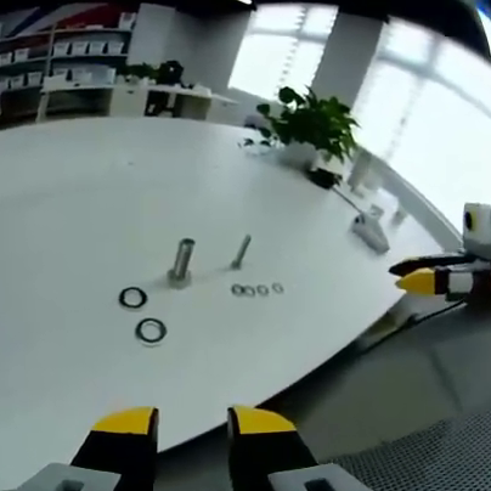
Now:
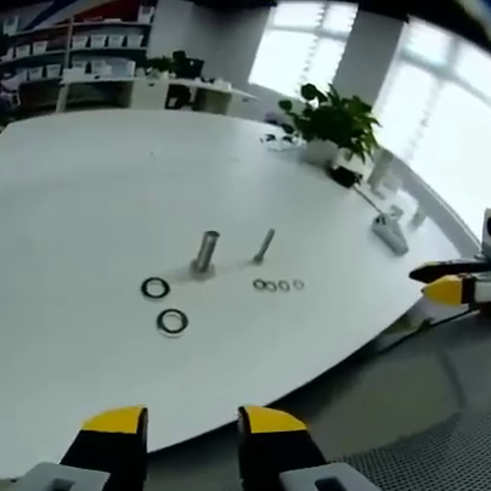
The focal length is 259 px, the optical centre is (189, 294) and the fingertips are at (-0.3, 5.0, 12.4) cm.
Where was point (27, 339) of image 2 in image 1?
[9, 352]
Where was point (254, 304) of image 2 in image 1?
[232, 310]
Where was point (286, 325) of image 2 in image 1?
[265, 329]
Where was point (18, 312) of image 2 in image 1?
[0, 326]
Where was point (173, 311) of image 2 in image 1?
[151, 321]
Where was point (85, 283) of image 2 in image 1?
[63, 295]
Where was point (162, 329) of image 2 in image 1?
[140, 339]
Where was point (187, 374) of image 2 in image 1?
[168, 383]
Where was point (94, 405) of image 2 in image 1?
[77, 415]
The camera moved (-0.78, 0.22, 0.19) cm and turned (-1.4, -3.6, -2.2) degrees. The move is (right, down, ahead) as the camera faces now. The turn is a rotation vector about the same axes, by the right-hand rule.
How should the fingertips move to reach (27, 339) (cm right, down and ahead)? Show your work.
Same point in image 1: (9, 352)
Lens distortion: too large to triangulate
Depth ≈ 23.9 cm
Right of the camera ≈ -17.7 cm
Down from the camera ≈ 4.9 cm
Offset = (right, down, depth) − fingertips = (-17.7, 4.9, 23.9) − (-0.3, 5.0, 12.4) = (-17.4, -0.1, 11.5) cm
Between the fingers? no
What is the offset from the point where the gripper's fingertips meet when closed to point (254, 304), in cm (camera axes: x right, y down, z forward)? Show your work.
Same point in image 1: (232, 310)
Lens distortion: small
Without the rotation = (232, 310) rotated by (1.4, 3.6, 2.2) degrees = (248, 306)
Shift in x = 248 − 254 = -6 px, too small to triangulate
Depth ≈ 33.0 cm
Right of the camera ≈ 8.5 cm
Down from the camera ≈ 1.3 cm
Offset = (right, down, depth) − fingertips = (8.5, 1.3, 33.0) − (-0.3, 5.0, 12.4) = (8.8, -3.7, 20.6) cm
Between the fingers? no
